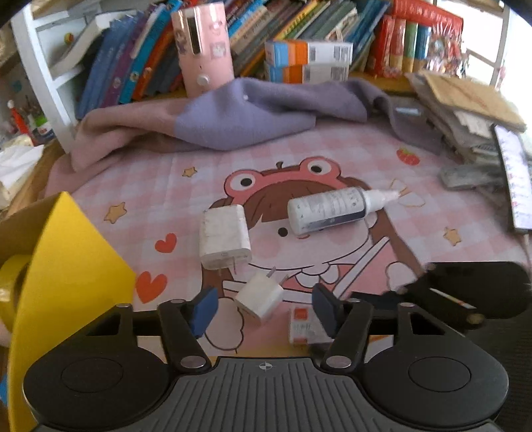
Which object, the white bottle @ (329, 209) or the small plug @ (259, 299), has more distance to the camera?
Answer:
the white bottle
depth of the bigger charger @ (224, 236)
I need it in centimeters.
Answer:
about 20.7 cm
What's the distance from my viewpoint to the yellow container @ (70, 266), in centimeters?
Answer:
about 12.2 cm
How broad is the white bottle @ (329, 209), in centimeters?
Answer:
about 3.2 cm
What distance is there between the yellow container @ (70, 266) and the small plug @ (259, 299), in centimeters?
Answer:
about 13.5 cm
